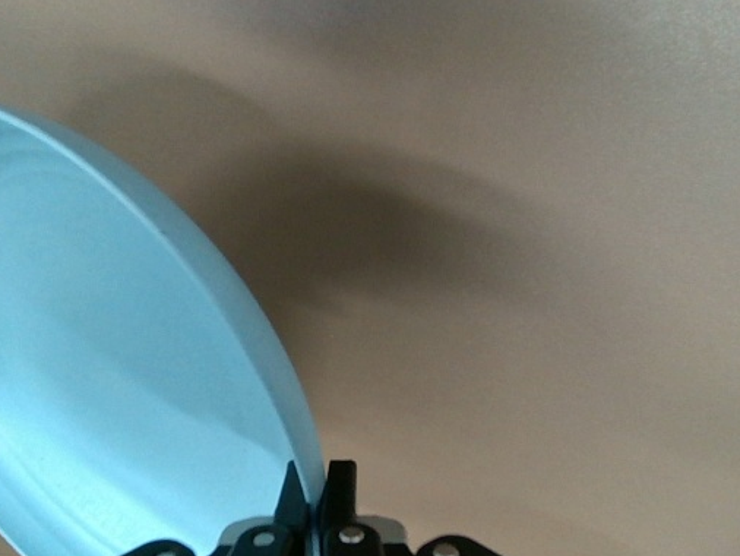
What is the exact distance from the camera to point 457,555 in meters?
0.107

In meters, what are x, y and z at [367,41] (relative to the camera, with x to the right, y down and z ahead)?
(-0.001, -0.085, 0.204)

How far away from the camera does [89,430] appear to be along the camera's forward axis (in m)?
0.201

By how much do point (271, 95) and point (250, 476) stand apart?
141 millimetres

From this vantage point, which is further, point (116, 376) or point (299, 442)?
point (116, 376)

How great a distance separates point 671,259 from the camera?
0.212 meters

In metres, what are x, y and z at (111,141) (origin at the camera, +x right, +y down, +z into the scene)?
(-0.115, -0.061, 0.250)

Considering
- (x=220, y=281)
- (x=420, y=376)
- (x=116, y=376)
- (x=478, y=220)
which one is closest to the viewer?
(x=220, y=281)

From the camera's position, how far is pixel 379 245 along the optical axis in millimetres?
240

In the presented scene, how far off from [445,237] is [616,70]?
0.278ft

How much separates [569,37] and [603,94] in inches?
0.88

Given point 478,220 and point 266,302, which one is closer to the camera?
point 478,220

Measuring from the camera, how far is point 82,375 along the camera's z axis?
0.624 ft

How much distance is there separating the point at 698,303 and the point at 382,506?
0.192 meters

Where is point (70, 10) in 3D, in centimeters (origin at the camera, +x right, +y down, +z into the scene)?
(-12.2, -10.9, 22.8)

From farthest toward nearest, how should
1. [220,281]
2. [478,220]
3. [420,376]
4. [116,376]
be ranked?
[420,376] > [478,220] > [116,376] > [220,281]

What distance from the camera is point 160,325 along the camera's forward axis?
0.167m

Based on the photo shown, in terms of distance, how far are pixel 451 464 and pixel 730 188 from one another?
0.175 meters

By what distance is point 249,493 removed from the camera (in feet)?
0.584

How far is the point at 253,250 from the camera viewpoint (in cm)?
25.7

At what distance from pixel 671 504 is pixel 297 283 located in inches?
7.96

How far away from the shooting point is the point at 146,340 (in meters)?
0.172

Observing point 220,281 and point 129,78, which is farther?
point 129,78
